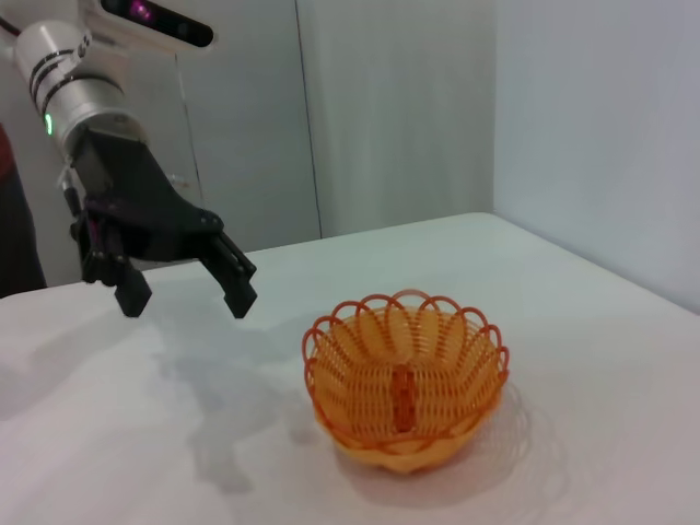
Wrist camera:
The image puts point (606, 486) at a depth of 0.40 m.
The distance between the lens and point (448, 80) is 1.03 m.
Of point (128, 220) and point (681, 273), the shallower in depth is point (128, 220).
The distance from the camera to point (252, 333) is 0.60 m.
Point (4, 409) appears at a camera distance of 0.51 m.
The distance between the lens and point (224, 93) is 1.58 m.
